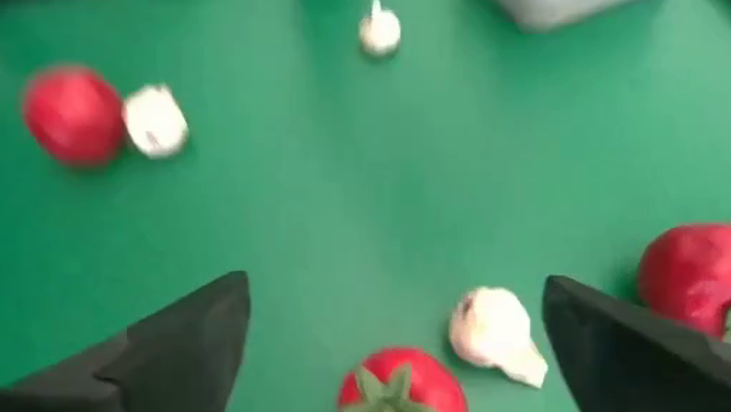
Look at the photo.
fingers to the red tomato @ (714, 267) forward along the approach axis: 12 cm
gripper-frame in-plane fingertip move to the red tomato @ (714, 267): right: 17 cm, down: 5 cm
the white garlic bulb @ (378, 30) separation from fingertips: 33 cm
